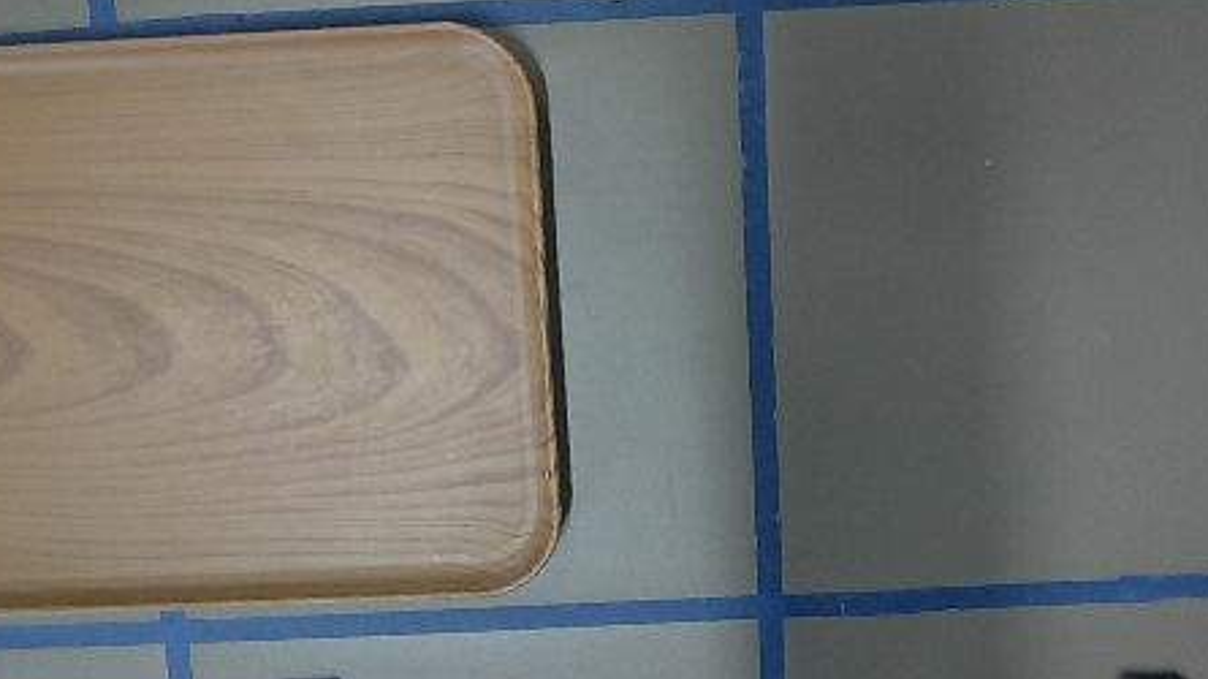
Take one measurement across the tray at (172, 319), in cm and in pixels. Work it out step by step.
True span ≈ 22.4 cm
Opposite edges: (138, 41), (164, 600)
Apparent span = √((164 - 138)² + (600 - 41)²) = 560 px
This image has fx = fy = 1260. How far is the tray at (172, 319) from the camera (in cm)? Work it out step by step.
Distance = focal length × true span / apparent span = 1260 × 22.4 / 560 = 50.4 cm
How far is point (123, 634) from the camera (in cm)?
51.6
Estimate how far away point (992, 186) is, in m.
0.48
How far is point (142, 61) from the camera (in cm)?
47.7
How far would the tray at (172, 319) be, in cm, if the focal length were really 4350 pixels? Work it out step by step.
Distance = focal length × true span / apparent span = 4350 × 22.4 / 560 = 174.0 cm
